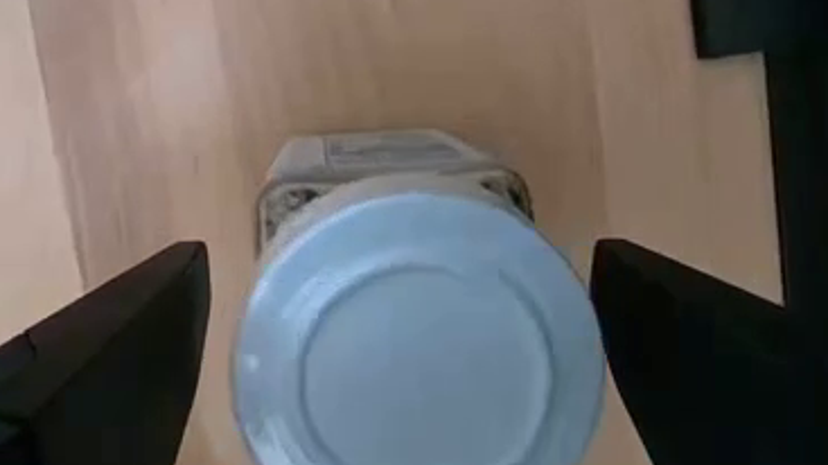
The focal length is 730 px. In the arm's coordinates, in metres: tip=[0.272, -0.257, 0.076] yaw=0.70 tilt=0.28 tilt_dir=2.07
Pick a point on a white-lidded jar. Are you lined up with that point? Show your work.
White-lidded jar: at (420, 357)
Spot straight below the gripper: (391, 281)
Error right in the picture ≈ 0.000 m
Error up in the picture ≈ -0.004 m
Picture right, in the arm's axes = (cos(yaw), sin(yaw)) = (cos(0.70), sin(0.70)) = (0.765, 0.644)
Picture up, in the arm's axes = (-sin(yaw), cos(yaw)) = (-0.644, 0.765)
Move = error right × picture right + error up × picture up = 0.000 × (0.765, 0.644) + (-0.004) × (-0.644, 0.765) = (0.003, -0.003) m
New position = tip + move = (0.272, -0.257) + (0.003, -0.003) = (0.275, -0.260) m
Distance to move = √(0.003² + (-0.003)²) = 0.004 m
Lined up (within 0.02 m)? 0.004 < 0.02, so yes
